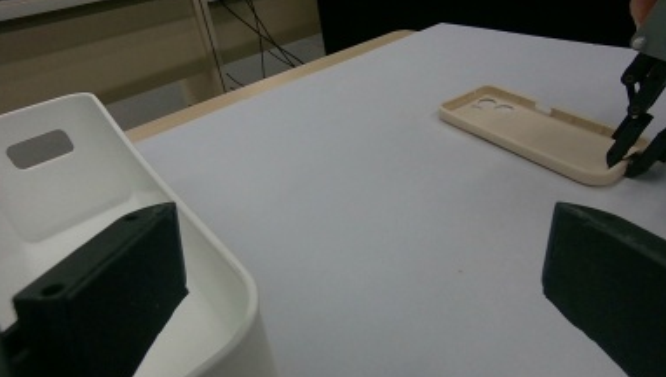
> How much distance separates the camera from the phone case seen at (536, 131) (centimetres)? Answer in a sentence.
The camera sees the phone case seen at (536, 131) at a depth of 35.8cm.
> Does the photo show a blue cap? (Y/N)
N.
